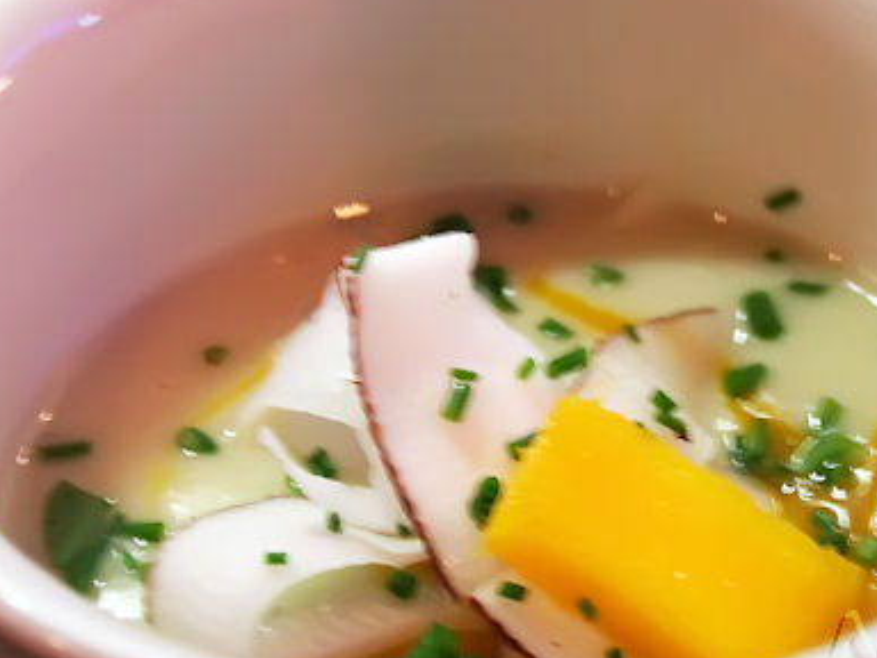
Could you check if the green herb garnish at x=78, y=533 is closer to the camera than 20 inches?
Answer:
yep
What's the z-distance of the soup from the camera in inches?
Answer:
7.5 inches
Please tell me the depth of the yellow mango chunk at x=663, y=549 as seen from the camera. Give it in inches.
Answer:
6.7 inches
From this vantage point, how far off is the coconut slice at x=464, y=448 in inches?
Answer:
7.4 inches
If you stretched a string from the green herb garnish at x=78, y=533 straight to the soup at x=519, y=446, how long would it be in inches?
Answer:
1.3 inches
